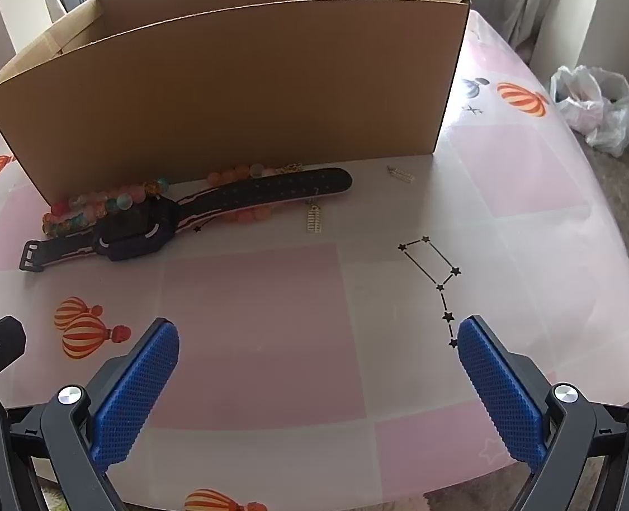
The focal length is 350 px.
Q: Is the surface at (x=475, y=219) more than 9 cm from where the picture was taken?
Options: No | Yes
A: Yes
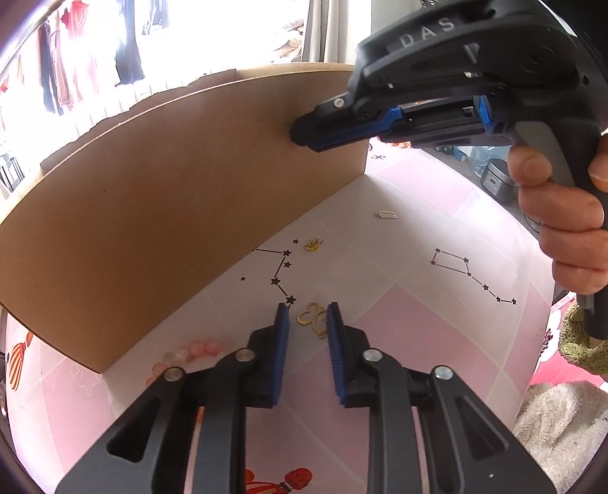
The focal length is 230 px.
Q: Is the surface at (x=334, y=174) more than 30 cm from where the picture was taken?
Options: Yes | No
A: No
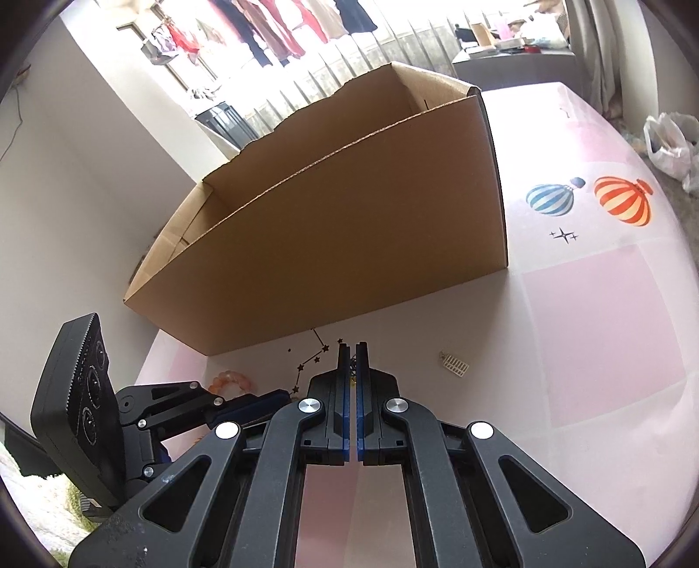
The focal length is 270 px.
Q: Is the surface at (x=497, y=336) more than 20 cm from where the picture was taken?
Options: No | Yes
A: No
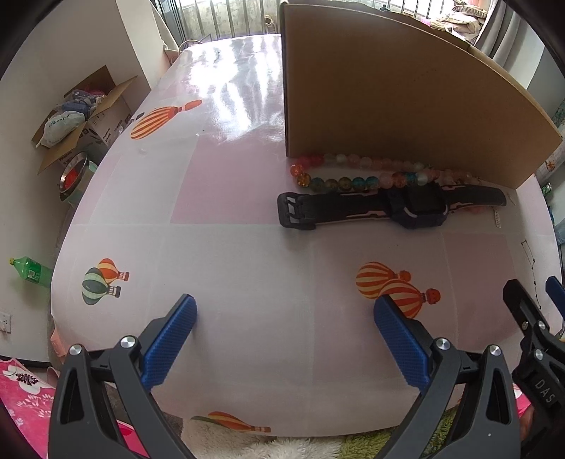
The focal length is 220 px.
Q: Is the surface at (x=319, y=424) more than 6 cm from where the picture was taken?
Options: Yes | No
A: Yes
